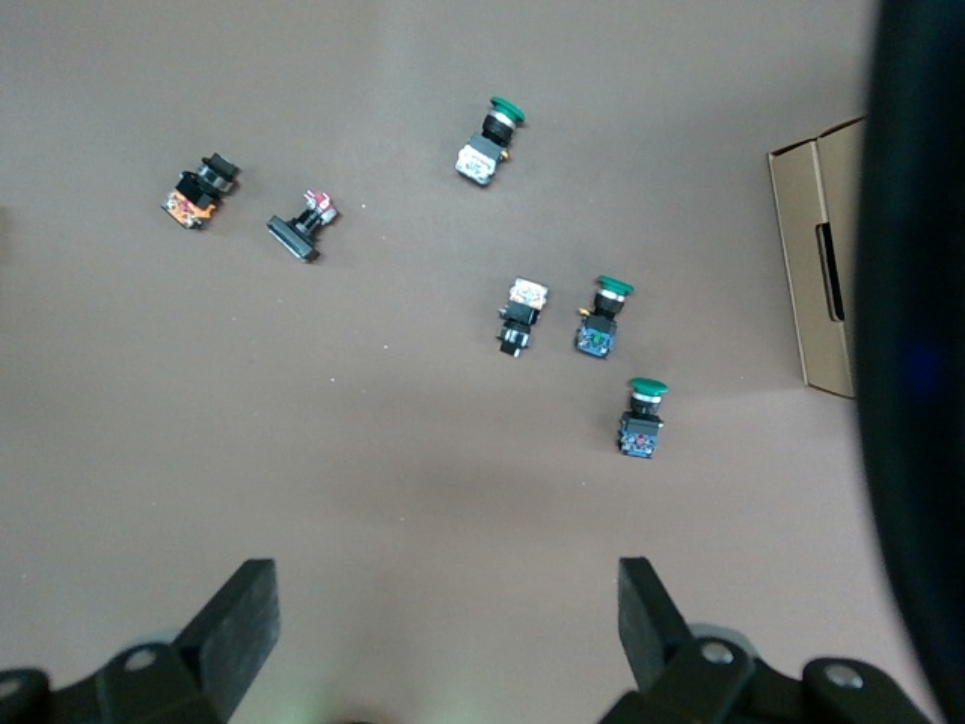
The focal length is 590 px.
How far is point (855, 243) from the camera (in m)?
0.475
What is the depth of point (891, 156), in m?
0.368
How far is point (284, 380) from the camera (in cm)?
62.3
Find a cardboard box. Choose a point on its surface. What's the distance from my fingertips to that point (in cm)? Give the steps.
Where the fingertips would meet: pixel (447, 577), depth ≈ 16.4 cm
Cardboard box: pixel (811, 172), depth ≈ 51.7 cm
Ahead = object depth - fingertip depth = 51.7 - 16.4 = 35.3 cm
Right of the fingertips ≈ 30.2 cm
Down from the fingertips ≈ -23.1 cm
Distance = √(ahead² + right² + down²) = √(35.3² + 30.2² + (-23.1)²) = 51.9 cm
